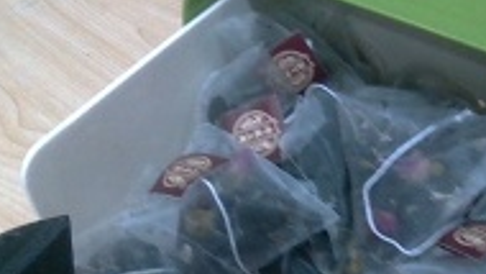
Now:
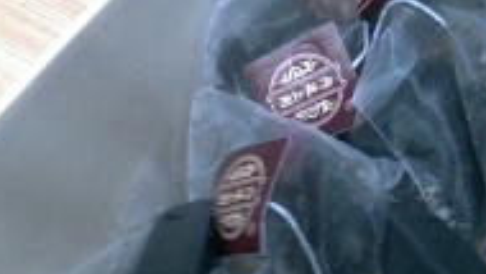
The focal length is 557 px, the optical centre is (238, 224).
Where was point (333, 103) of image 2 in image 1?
[271, 143]
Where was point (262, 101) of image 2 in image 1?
[232, 136]
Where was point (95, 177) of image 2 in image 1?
[118, 171]
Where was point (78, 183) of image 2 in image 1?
[107, 172]
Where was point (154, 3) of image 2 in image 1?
[167, 72]
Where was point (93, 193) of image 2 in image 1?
[115, 181]
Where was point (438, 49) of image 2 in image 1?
[333, 117]
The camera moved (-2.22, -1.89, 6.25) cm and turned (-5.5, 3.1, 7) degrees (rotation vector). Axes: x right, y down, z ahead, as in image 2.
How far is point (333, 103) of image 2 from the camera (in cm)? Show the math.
In image 1: (271, 143)
Lens distortion: small
Without the rotation = (271, 143) rotated by (5.5, -3.1, -7) degrees = (228, 86)
Disparity in x = 228 - 333 = -105 px
Pixels from centre = 228 - 238 = -10 px
Depth = (focal length * move right - pixels from centre * move ahead) / disparity = (557 * (-2.22) - (-10) * 6.25) / (-105) = (-1236.54 - (-62.5)) / (-105) = -1174.04 / (-105) = 11.2 cm
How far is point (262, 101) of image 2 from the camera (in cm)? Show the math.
In image 1: (232, 136)
Lens distortion: small
Without the rotation = (232, 136) rotated by (5.5, -3.1, -7) degrees = (187, 83)
Disparity in x = 187 - 262 = -75 px
Pixels from centre = 187 - 238 = -51 px
Depth = (focal length * move right - pixels from centre * move ahead) / disparity = (557 * (-2.22) - (-51) * 6.25) / (-75) = (-1236.54 - (-318.75)) / (-75) = -917.79 / (-75) = 12.2 cm
